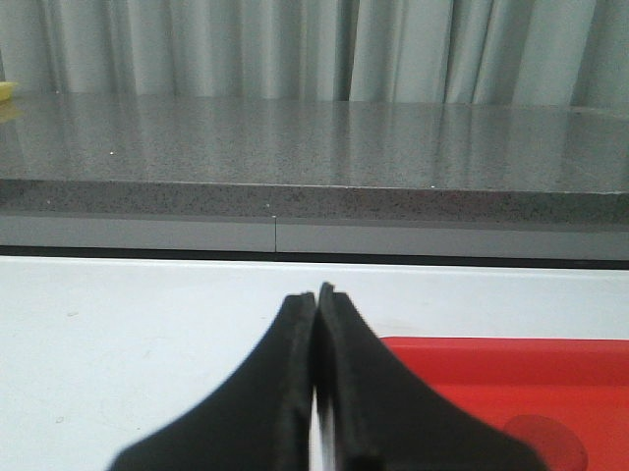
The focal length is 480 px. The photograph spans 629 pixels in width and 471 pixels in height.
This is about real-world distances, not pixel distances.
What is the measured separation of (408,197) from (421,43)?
69.2cm

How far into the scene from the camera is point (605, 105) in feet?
3.821

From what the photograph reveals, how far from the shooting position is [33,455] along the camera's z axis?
1.032 ft

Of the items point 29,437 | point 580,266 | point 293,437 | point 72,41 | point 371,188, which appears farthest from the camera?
point 72,41

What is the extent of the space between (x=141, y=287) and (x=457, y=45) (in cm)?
91.7

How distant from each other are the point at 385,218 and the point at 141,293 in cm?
27.5

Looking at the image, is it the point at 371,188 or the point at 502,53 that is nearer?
the point at 371,188

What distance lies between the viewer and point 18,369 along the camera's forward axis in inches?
15.36

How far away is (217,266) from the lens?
0.556 m

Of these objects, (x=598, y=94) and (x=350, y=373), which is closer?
(x=350, y=373)

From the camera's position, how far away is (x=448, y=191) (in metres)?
0.533

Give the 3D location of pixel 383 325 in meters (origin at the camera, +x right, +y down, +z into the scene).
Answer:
(0.065, 0.106, 0.458)

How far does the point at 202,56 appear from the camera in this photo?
3.563 ft

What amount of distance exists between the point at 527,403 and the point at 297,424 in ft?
1.158

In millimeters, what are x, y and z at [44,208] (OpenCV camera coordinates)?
(-305, -6, 548)

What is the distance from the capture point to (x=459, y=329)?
455mm

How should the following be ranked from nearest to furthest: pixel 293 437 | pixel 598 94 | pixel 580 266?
pixel 293 437 < pixel 580 266 < pixel 598 94

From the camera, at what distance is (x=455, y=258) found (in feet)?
1.908

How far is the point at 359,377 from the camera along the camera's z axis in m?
0.080

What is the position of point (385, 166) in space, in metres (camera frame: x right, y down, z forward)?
(0.089, -0.060, 0.611)

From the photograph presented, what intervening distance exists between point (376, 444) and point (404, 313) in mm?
430

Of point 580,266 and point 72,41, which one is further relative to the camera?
point 72,41

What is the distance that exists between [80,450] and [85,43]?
3.282ft
